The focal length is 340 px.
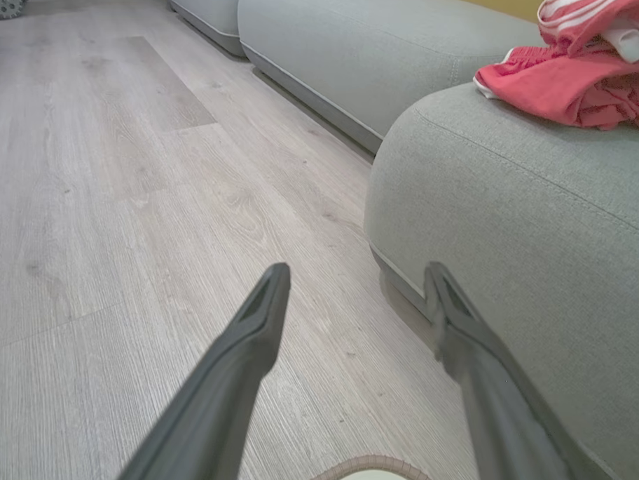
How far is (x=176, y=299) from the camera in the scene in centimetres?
64.1

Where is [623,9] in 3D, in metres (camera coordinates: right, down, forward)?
(0.284, -0.218, 0.270)

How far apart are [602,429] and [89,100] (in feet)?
5.323

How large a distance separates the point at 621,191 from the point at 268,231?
63.2cm

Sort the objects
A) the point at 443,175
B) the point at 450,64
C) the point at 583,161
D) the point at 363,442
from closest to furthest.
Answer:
the point at 583,161 → the point at 443,175 → the point at 363,442 → the point at 450,64

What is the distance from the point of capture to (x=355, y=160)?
1.012 meters

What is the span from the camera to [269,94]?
1368mm

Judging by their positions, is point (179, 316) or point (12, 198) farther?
point (12, 198)

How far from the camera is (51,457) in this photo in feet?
1.504

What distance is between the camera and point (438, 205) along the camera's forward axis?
0.408 metres

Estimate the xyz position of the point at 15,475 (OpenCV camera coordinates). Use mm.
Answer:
(-370, 287, 443)

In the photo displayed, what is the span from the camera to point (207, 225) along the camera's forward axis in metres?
0.788

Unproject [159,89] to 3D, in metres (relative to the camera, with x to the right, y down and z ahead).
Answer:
(-0.612, -0.579, 1.374)

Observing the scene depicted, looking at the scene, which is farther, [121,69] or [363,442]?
[121,69]

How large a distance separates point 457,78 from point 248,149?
620mm

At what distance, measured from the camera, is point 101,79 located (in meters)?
1.433

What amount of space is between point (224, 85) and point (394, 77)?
0.896 meters

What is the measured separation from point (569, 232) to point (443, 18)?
77.2 centimetres

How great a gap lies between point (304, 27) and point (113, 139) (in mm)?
661

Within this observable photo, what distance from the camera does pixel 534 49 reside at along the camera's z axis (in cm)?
37.8

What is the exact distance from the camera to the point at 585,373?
304 mm

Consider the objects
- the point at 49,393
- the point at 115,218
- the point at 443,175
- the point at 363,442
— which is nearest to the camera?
the point at 443,175

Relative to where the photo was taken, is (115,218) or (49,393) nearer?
(49,393)
